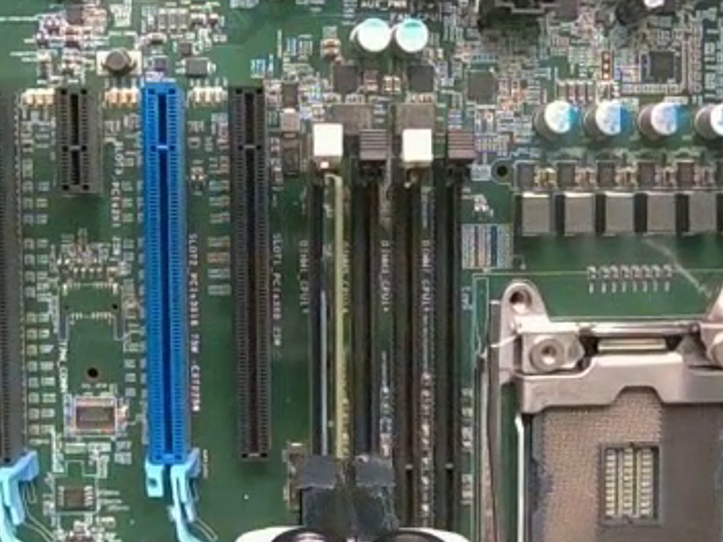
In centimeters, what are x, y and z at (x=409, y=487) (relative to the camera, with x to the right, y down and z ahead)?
(1.2, 5.4, 20.8)

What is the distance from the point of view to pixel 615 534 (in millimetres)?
214

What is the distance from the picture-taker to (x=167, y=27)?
0.193 metres

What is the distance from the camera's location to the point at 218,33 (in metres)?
0.195

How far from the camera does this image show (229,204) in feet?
0.652

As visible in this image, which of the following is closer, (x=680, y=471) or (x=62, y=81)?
(x=62, y=81)

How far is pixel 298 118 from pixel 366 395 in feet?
0.233

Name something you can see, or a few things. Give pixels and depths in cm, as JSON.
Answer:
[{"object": "ram", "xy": [337, 321], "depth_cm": 20.2}]

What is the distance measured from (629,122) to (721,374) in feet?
0.221

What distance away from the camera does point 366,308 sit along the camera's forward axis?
203 mm

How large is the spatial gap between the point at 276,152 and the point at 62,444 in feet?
0.298

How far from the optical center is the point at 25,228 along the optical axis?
194 mm

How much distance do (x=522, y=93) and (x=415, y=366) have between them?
0.241 ft

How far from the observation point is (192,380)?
202mm

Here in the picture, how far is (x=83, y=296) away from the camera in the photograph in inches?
7.77

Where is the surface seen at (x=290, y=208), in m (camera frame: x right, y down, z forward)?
(-0.018, -0.016, 0.201)

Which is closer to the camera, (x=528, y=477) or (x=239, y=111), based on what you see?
(x=239, y=111)

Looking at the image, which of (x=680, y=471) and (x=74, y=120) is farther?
(x=680, y=471)
